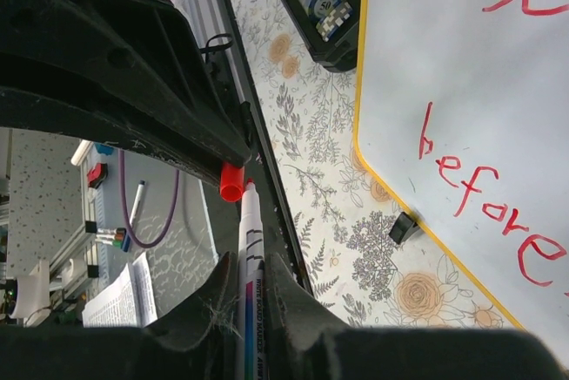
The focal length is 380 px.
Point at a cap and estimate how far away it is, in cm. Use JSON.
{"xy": [231, 185], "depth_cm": 17.6}
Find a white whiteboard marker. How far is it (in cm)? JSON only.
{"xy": [251, 231], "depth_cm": 15.5}
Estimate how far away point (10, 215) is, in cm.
207.4
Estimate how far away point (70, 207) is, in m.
2.26
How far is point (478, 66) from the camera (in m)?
0.19
